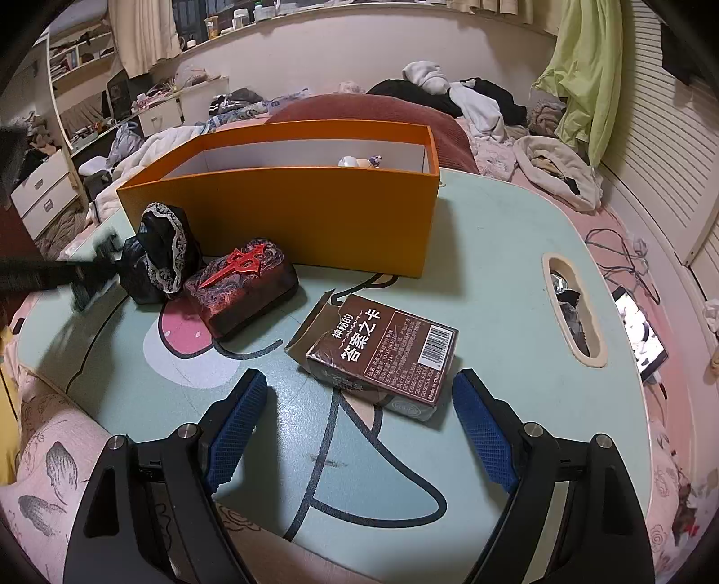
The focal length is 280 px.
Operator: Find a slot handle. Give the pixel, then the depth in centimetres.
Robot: (x=570, y=310), 14.8 centimetres
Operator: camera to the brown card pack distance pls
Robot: approximately 10.9 centimetres
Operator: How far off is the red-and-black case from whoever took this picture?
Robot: approximately 13.1 centimetres
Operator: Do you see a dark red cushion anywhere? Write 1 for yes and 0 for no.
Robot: 1
